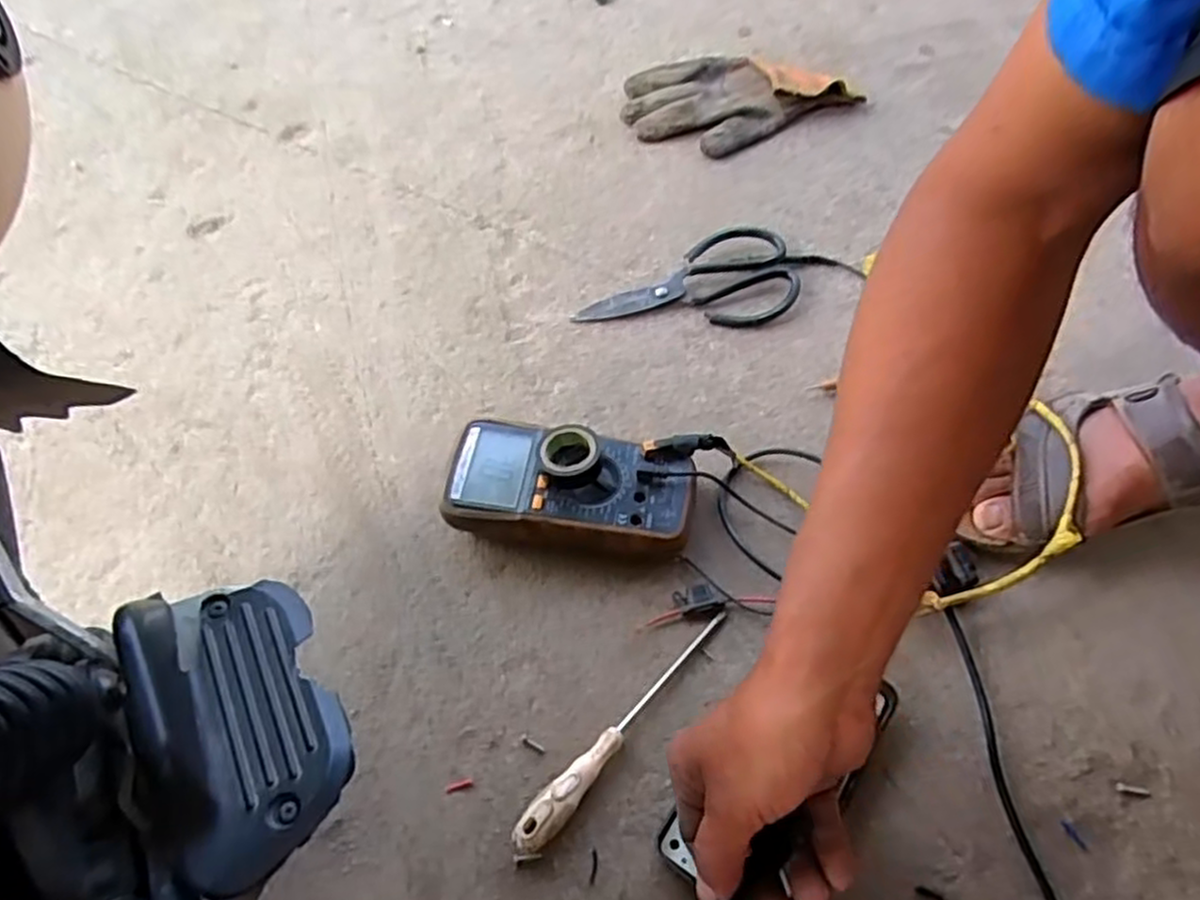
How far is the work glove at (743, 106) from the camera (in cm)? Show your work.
Edge pixels: (623, 105), (861, 103)
True size parallel to the image plane ≈ 26.6 cm
Size in the image = sqrt((861 - 623)^2 + (105 - 103)^2) = 238 px
Focal length ≈ 750 px
Distance = focal length * true size / size in the image = 750 * 26.6 / 238 = 83.8 cm
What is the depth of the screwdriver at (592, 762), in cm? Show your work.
Edge pixels: (719, 612), (523, 863)
True size parallel to the image plane ≈ 21.4 cm
Size in the image = sqrt((719 - 523)^2 + (863 - 612)^2) = 318 px
Distance = focal length * true size / size in the image = 750 * 21.4 / 318 = 50.5 cm
